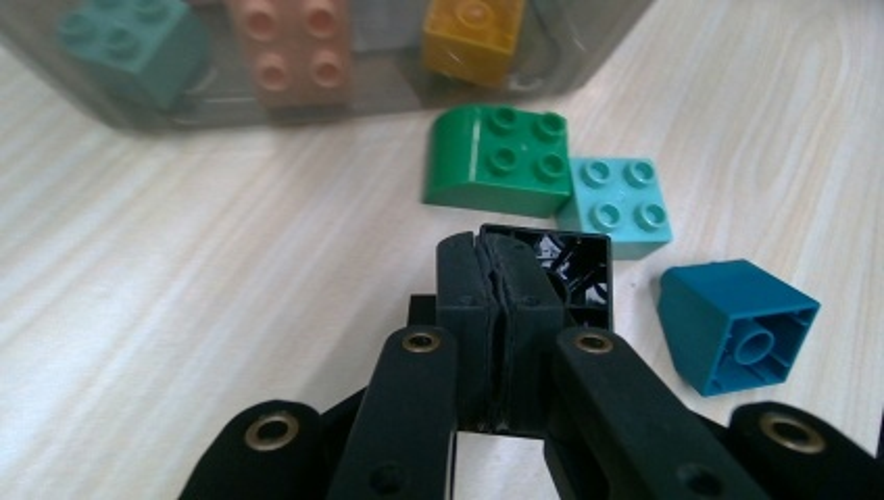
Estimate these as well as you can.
Identify whichever of the black brick at (x=576, y=259) and the green brick at (x=501, y=157) lies farther from the camera.
The green brick lies farther out.

please estimate depth for the darker teal brick at (x=734, y=321)
Report lengths in inches.
Estimated at 5.4 in.

need width of the green brick at (x=501, y=157)
Report lengths in inches.
The green brick at (x=501, y=157): about 2.0 in.

depth of the light teal brick at (x=614, y=207)
Report lengths in inches.
About 5.8 in from the camera.

